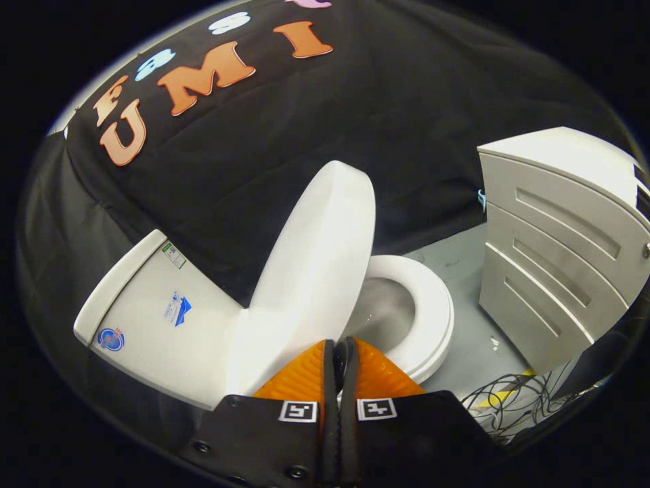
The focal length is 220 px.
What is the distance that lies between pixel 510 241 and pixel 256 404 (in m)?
0.53

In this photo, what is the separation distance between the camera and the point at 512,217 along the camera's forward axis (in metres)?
0.32

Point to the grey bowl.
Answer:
[379,308]

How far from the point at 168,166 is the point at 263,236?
0.65 metres

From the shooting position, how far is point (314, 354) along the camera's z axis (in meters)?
0.12

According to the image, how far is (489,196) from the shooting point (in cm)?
36.7

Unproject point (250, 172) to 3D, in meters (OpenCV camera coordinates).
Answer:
(-0.327, -0.359, 0.888)

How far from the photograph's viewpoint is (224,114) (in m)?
0.71

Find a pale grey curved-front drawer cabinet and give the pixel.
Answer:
(555, 264)

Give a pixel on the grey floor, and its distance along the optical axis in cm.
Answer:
[464, 261], 91.3 cm

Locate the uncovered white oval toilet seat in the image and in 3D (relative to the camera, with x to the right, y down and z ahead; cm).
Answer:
[433,312], at (17.3, 12.4, 30.9)

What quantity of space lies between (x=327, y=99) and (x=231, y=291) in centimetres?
132.8

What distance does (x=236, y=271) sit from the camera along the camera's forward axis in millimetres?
1210

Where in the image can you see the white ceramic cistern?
[159,318]

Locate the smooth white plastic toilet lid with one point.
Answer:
[315, 251]

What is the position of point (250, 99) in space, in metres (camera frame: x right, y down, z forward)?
(-0.321, -0.686, 0.692)

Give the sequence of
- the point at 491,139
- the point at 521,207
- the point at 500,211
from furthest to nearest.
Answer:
1. the point at 491,139
2. the point at 500,211
3. the point at 521,207

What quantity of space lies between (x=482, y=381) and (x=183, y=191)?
151.8 cm

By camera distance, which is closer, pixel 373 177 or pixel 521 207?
pixel 521 207

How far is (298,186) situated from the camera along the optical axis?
956mm

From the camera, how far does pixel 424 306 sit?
1.074 ft

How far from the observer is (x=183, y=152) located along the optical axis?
77.2 cm

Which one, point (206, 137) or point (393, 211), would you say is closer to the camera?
point (206, 137)
